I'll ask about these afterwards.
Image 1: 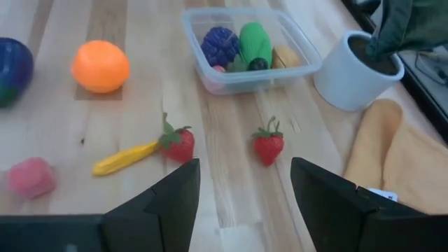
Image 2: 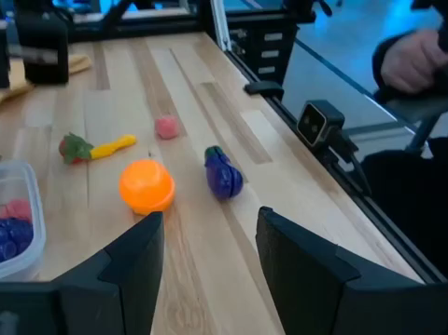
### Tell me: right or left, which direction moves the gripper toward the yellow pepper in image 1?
left

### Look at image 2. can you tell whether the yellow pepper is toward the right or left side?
left

